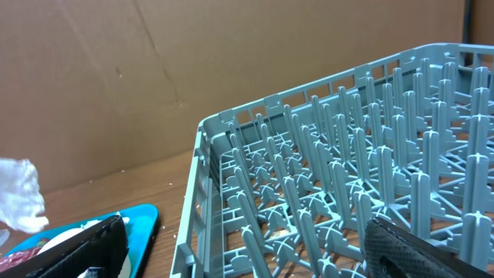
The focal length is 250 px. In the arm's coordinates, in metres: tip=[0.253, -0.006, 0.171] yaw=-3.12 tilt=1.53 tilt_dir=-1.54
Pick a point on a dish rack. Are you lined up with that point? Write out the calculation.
Dish rack: pixel (360, 153)
Spot straight below the gripper: below the picture
Offset right in the picture ≈ 0.116 m
Offset up in the picture ≈ 0.212 m
Picture right, in the arm's axes = (cos(yaw), sin(yaw)) = (cos(-3.12), sin(-3.12)) = (-1.000, -0.022)
Picture up, in the arm's axes = (-sin(yaw), cos(yaw)) = (0.022, -1.000)
Move = offset right * picture right + offset up * picture up = 0.116 * (-1.000, -0.022) + 0.212 * (0.022, -1.000) = (-0.111, -0.215) m
New position = tip + move = (0.253, -0.006) + (-0.111, -0.215) = (0.142, -0.221) m
Length of the move = sqrt((-0.111)^2 + (-0.215)^2) = 0.242 m
Lined up (within 0.02 m)? 0.242 >= 0.02, so no
